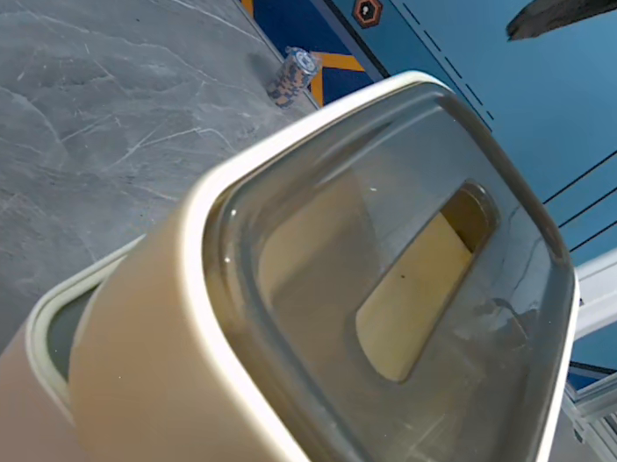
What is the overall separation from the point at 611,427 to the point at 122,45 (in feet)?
2.75

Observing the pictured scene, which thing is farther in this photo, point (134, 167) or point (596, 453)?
point (596, 453)

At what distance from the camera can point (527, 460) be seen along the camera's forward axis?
15.8cm

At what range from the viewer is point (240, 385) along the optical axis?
118mm

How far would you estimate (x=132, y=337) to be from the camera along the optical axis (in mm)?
131

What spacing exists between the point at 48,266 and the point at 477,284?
1.163 feet

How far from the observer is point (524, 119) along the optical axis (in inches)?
30.03

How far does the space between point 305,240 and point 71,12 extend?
0.54 metres

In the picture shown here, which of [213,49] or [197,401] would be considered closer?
[197,401]

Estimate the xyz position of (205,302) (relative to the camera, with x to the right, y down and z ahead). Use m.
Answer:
(-0.020, 0.014, 0.122)

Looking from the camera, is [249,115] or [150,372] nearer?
[150,372]

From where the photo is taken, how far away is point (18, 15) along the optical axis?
21.78 inches

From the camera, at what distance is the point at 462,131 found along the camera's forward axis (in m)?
0.24

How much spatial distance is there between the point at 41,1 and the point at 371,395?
1.867 feet

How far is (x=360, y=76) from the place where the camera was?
86.5 cm

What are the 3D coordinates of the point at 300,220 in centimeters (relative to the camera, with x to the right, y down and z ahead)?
(-0.2, -0.2, 14.9)

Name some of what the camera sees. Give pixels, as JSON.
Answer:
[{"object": "dark lid", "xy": [388, 353]}]

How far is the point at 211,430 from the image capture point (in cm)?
12.4
